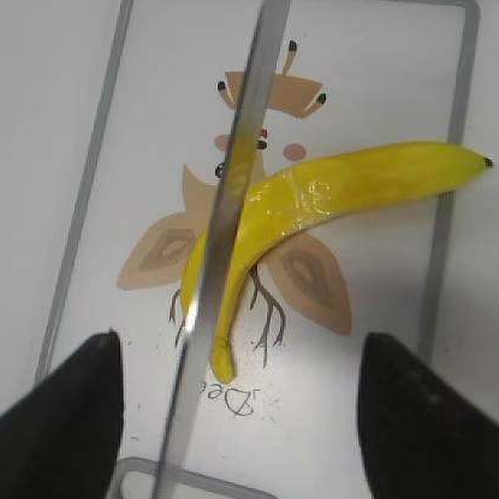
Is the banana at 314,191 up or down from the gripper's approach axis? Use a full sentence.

For pointing at the banana at 314,191, the required vertical shift in the gripper's frame is down.

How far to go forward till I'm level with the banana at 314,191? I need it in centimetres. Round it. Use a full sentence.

Counting only the direction the gripper points, the banana at 314,191 is ahead of the jaw tips by 20 centimetres.

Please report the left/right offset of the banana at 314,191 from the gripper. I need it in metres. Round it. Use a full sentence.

The left/right gap between the gripper fingers and the banana at 314,191 measures 0.04 metres right.

